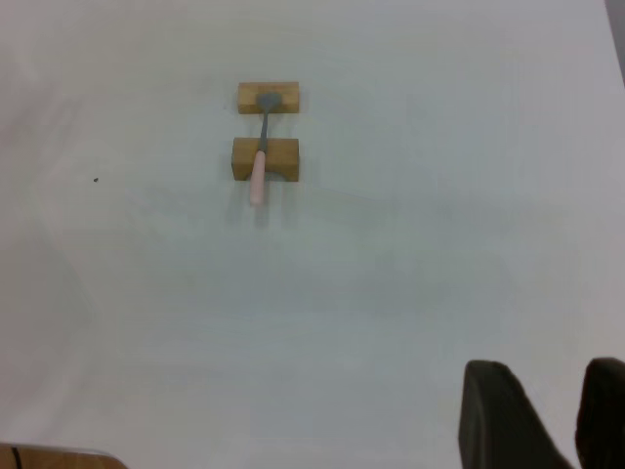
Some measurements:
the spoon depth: 0.526 meters.
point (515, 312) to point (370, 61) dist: 0.308 meters.
